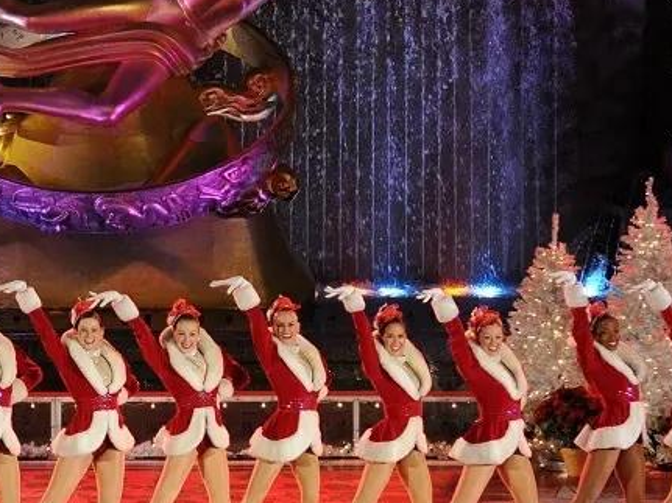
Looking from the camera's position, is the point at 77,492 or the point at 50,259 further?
the point at 50,259

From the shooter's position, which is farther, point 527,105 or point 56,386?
point 527,105

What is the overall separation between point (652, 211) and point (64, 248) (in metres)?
4.84

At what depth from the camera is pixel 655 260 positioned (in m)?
13.9

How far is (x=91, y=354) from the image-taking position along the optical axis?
33.9ft

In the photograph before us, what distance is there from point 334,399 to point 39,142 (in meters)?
4.70

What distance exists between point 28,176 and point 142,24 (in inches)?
60.9

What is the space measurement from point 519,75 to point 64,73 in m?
4.51

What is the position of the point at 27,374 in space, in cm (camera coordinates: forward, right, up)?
(1059, -153, -61)

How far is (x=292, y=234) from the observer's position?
1917 centimetres

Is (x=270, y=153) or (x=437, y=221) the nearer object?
(x=270, y=153)

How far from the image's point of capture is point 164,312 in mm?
16223

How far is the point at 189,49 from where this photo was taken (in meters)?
15.9

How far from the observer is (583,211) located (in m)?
19.2

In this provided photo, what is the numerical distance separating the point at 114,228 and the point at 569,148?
16.0ft

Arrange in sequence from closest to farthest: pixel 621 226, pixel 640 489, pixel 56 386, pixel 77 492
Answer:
pixel 640 489 → pixel 77 492 → pixel 56 386 → pixel 621 226

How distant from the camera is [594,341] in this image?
35.2 feet

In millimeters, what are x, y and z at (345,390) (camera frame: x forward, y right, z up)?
(15709, 65, -1011)

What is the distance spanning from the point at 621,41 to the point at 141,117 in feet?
15.7

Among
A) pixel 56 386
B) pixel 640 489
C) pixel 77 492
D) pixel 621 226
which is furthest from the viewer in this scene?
pixel 621 226

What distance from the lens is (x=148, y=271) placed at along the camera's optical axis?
1649cm

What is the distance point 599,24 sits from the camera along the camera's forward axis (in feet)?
62.6

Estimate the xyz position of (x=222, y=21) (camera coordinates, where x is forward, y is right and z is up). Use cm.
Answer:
(1582, -84, 171)
